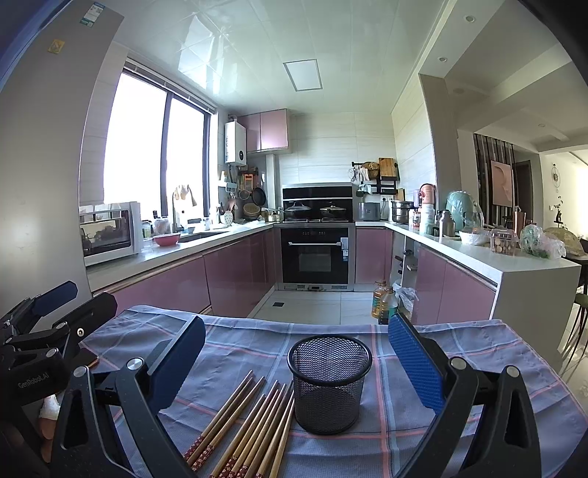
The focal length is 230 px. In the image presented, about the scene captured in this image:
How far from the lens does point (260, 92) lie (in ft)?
6.614

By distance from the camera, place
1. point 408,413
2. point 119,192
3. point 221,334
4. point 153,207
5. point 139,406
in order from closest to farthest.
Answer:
point 139,406
point 408,413
point 221,334
point 119,192
point 153,207

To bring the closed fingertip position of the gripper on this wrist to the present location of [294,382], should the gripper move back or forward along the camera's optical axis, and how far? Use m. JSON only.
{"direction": "forward", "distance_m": 0.084}

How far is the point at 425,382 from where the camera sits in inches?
2.64

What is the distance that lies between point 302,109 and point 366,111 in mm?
880

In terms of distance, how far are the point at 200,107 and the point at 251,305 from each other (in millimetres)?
2149

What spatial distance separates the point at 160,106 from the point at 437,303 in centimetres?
251.9

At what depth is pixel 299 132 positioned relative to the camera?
109.81 inches

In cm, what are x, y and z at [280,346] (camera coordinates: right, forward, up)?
(-2.8, 38.8, -16.8)

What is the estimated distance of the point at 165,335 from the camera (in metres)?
0.401

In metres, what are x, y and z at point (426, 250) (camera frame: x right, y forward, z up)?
(0.746, 1.131, 0.022)

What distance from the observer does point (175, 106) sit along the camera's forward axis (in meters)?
1.613

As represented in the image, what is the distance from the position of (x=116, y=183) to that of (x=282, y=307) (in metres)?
1.859

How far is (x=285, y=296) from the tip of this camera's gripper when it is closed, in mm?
2427

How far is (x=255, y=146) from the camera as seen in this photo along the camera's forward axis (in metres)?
2.663

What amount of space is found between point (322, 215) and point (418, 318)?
1.712 m

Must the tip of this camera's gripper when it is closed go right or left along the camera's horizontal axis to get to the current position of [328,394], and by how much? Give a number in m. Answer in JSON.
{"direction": "right", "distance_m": 0.030}

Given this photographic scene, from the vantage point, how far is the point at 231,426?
207 millimetres

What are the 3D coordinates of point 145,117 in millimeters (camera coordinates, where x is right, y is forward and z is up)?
(-1237, 1292, 1124)

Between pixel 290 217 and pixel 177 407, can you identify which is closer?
pixel 177 407

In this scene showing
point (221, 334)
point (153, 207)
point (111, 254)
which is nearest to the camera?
point (221, 334)

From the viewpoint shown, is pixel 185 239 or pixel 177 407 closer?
pixel 177 407

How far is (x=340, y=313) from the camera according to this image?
6.699ft

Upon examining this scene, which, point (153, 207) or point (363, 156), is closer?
point (153, 207)

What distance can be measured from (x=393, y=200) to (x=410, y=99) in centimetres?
112.2

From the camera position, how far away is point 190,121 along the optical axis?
1.928m

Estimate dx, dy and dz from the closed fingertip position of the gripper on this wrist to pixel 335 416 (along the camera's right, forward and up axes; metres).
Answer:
(0.042, 0.064, -0.136)
